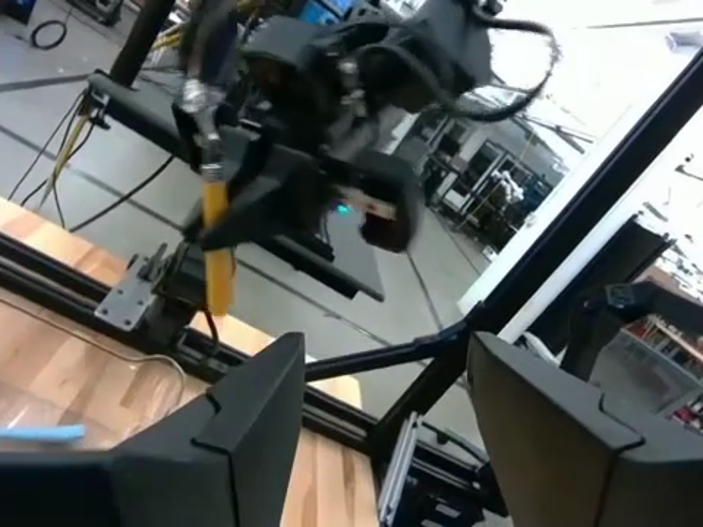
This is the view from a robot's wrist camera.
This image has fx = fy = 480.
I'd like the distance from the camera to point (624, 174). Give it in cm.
53.4
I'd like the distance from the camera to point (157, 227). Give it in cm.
261.6
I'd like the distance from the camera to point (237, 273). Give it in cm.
280.9
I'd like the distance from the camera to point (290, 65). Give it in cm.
26.9
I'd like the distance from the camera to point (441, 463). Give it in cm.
79.4
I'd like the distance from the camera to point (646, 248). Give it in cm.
392.6
